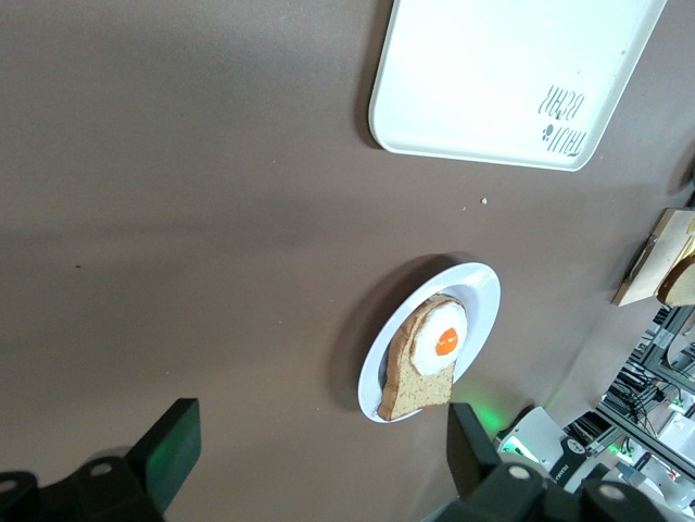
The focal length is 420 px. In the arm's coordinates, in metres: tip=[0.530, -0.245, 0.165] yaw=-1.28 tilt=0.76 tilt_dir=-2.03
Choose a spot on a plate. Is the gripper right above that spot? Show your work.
Plate: pixel (471, 283)
Where the gripper would land: (187, 247)
Gap right in the image ≈ 0.279 m
Gap up in the image ≈ -0.134 m
Image right, in the arm's axes = (cos(yaw), sin(yaw)) = (cos(-1.28), sin(-1.28)) = (0.287, -0.958)
Image up, in the arm's axes = (-sin(yaw), cos(yaw)) = (0.958, 0.287)
Move = gap right × image right + gap up × image up = 0.279 × (0.287, -0.958) + (-0.134) × (0.958, 0.287) = (-0.048, -0.306) m
Target = tip + move = (0.530, -0.245) + (-0.048, -0.306) = (0.482, -0.551) m
Distance to move = √((-0.048)² + (-0.306)²) = 0.310 m
Lined up (within 0.02 m)? 0.310 ≥ 0.02, so no
